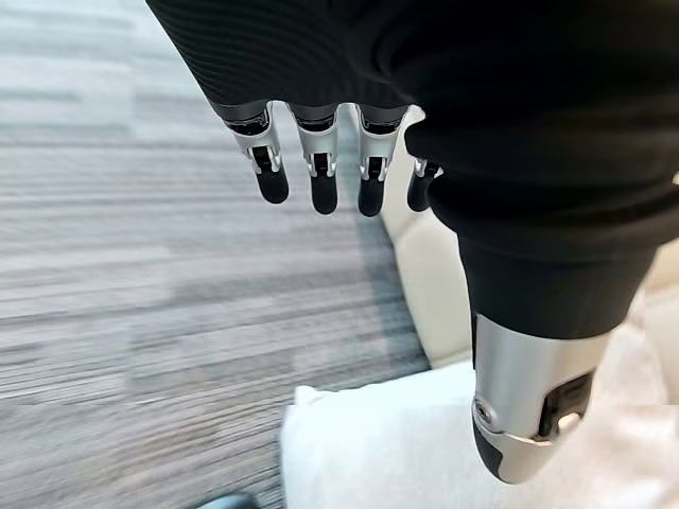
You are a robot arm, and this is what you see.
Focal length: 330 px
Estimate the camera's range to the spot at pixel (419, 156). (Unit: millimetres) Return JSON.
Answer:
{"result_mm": 68}
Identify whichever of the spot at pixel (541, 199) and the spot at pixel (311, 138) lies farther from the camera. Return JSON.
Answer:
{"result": "spot at pixel (311, 138)"}
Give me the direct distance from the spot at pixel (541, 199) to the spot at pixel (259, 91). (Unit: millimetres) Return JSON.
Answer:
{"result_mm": 74}
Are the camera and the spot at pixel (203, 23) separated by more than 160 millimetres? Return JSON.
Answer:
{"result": false}
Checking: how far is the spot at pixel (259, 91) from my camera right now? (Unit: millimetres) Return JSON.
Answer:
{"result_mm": 87}
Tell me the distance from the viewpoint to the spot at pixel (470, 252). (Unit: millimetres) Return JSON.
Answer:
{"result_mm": 63}
